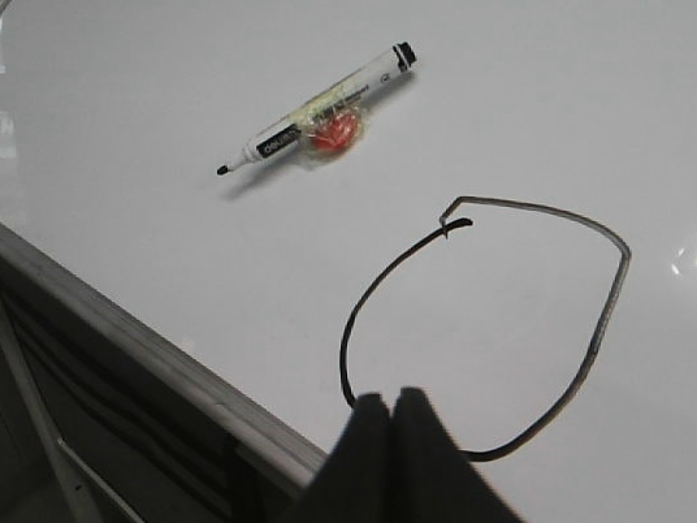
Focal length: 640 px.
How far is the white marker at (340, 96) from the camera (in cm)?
39.4
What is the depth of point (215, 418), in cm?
34.0
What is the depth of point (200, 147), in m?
0.437
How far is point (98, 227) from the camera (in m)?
0.447
